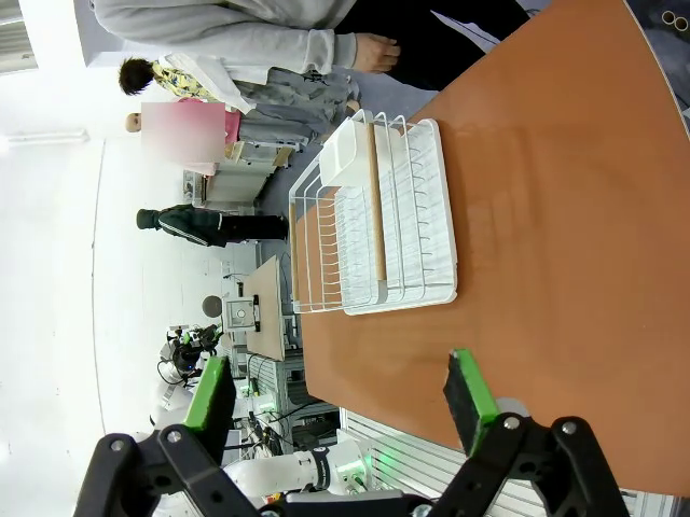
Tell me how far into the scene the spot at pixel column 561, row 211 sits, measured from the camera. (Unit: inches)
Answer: 16.9 in
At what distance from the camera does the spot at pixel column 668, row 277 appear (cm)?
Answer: 29.3 cm
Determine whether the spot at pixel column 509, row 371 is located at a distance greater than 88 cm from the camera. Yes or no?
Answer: no
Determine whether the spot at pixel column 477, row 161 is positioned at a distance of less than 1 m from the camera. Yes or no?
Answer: yes
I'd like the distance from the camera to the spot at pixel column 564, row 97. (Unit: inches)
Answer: 15.9 in
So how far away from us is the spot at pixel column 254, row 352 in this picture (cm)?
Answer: 223.7 cm
